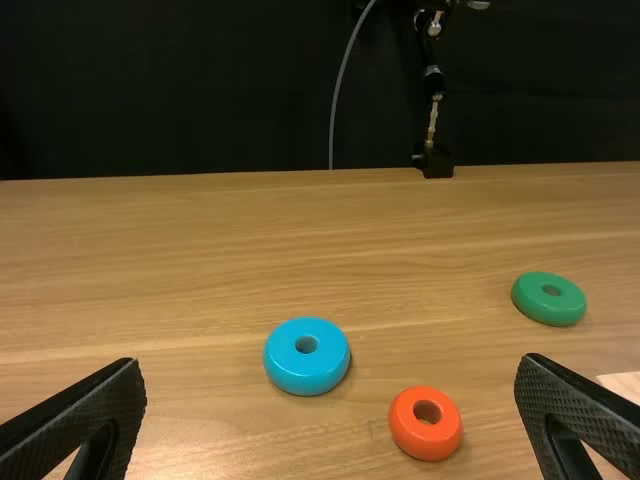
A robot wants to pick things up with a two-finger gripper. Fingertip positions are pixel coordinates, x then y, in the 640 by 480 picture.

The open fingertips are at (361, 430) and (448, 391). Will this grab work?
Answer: Yes

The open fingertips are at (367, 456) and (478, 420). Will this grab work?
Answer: Yes

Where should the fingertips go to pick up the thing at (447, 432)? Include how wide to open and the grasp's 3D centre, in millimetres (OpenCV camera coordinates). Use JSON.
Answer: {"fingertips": [[371, 411], [477, 454]], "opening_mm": 65, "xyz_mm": [60, 118, 236]}

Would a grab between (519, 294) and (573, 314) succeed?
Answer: No

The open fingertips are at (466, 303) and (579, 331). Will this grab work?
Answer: No

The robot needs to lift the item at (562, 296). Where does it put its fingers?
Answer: [[499, 286], [596, 323]]

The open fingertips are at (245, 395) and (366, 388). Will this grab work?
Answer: No

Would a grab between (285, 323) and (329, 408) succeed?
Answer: Yes

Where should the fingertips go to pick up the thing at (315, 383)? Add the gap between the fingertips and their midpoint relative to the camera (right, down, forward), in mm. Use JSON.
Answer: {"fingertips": [[250, 361], [363, 361]], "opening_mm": 81, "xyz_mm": [-12, 89, 281]}

